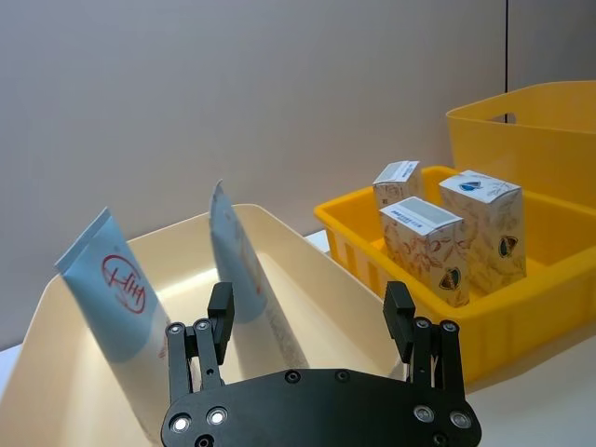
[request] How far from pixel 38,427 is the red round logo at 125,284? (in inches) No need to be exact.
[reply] 6 inches
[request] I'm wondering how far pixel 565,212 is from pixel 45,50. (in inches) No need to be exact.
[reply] 20 inches
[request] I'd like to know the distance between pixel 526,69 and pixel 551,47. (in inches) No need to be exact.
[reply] 2 inches
